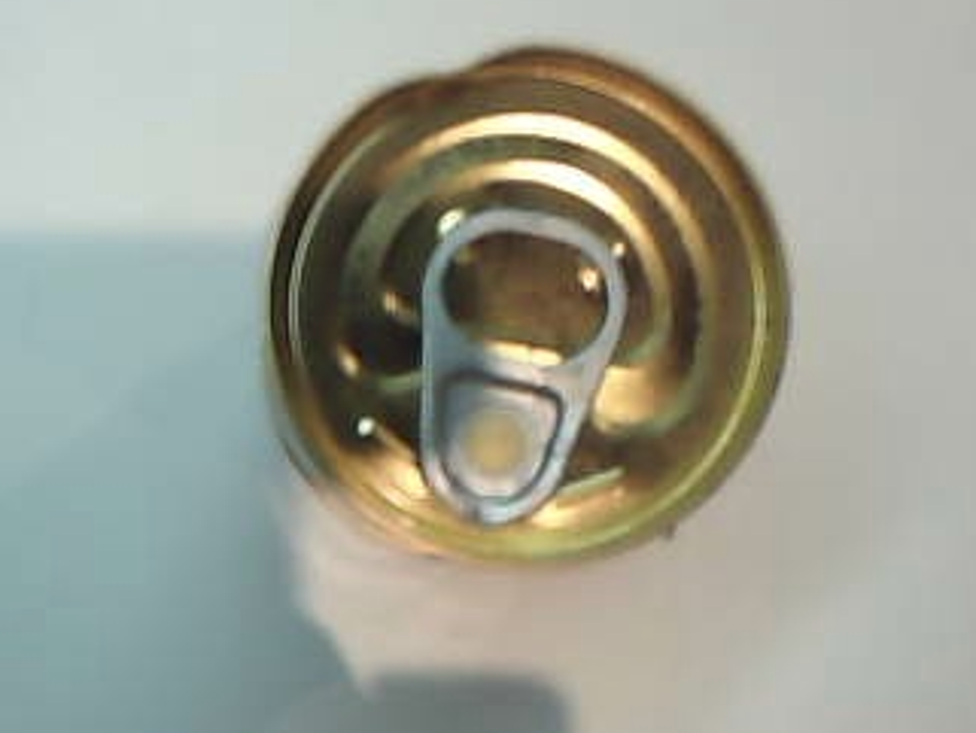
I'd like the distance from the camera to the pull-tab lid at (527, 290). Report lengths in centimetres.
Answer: About 14.1 centimetres
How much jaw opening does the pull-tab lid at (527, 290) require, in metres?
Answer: About 0.051 metres
